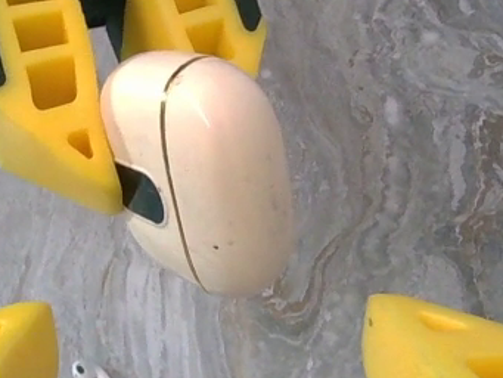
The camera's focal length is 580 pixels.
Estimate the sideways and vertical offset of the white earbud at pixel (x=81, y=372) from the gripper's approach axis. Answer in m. Left: 0.076 metres; down: 0.224 metres.
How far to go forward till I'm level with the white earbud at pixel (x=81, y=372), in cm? 17.3 centimetres.
